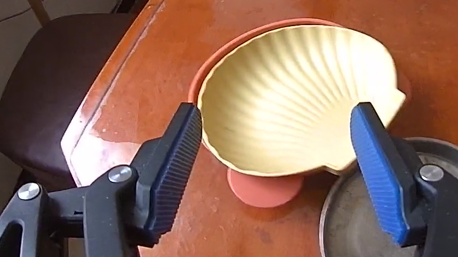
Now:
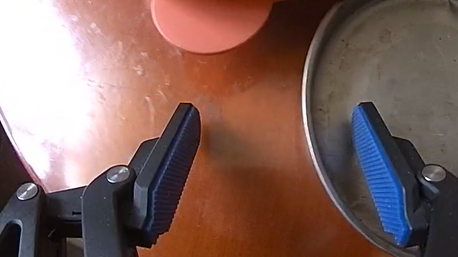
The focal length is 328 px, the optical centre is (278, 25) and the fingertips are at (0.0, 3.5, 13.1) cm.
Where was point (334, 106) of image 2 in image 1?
[340, 232]
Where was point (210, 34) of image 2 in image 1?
[264, 196]
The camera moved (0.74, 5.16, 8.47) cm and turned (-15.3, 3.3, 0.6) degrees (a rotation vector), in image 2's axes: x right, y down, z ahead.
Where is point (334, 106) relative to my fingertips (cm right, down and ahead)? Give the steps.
In image 1: (340, 232)
Lens distortion: too large to triangulate
Estimated depth ≈ 13.1 cm
Right of the camera = (x − centre x) × depth ÷ focal length = (334 − 278) × 13.1 ÷ 328 = 2.2 cm
Down from the camera = (y − centre y) × depth ÷ focal length = (106 − 25) × 13.1 ÷ 328 = 3.2 cm
Offset = (right, down, depth) − fingertips = (2.2, 3.2, 13.1) − (0.0, 3.5, 13.1) = (2.2, -0.3, 0.0) cm
Between the fingers? maybe
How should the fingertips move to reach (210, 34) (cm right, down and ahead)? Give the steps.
In image 1: (264, 196)
Lens distortion: too large to triangulate
Estimated depth ≈ 12.0 cm
Right of the camera = (x − centre x) × depth ÷ focal length = (210 − 278) × 12.0 ÷ 328 = -2.5 cm
Down from the camera = (y − centre y) × depth ÷ focal length = (34 − 25) × 12.0 ÷ 328 = 0.3 cm
Offset = (right, down, depth) − fingertips = (-2.5, 0.3, 12.0) − (0.0, 3.5, 13.1) = (-2.5, -3.2, -1.1) cm
Between the fingers? no
